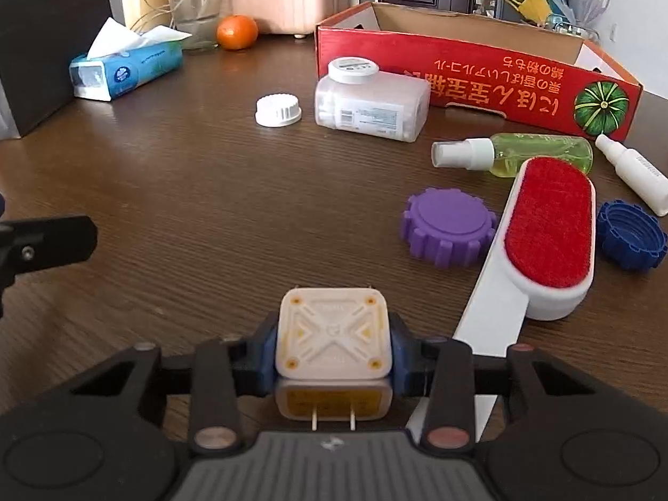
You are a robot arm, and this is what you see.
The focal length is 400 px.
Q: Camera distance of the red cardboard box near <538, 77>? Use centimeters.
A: About 31.1 cm.
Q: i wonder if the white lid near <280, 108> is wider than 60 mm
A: Nope.
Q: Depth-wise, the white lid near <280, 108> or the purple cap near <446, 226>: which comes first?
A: The purple cap.
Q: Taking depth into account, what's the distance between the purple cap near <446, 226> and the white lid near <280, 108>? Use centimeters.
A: About 19.2 cm.
